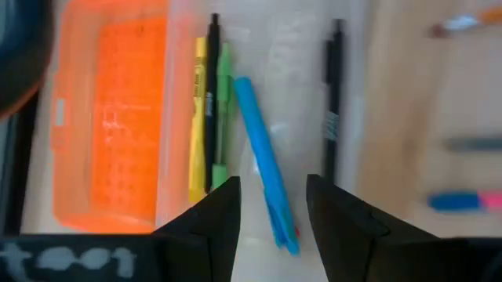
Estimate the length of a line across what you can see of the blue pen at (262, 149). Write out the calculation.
Actual span ~ 13.0 cm
Endpoints: (242, 76), (291, 253)
Apparent span = sqrt((291 - 242)**2 + (253 - 76)**2) = 184 px
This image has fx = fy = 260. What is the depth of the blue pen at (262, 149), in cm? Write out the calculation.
Depth = focal length * actual span / apparent span = 260 * 13.0 / 184 = 18.4 cm
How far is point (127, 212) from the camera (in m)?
0.24
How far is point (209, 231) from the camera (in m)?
0.06
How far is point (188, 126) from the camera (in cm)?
21.0
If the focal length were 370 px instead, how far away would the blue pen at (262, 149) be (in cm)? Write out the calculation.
Depth = focal length * actual span / apparent span = 370 * 13.0 / 184 = 26.1 cm
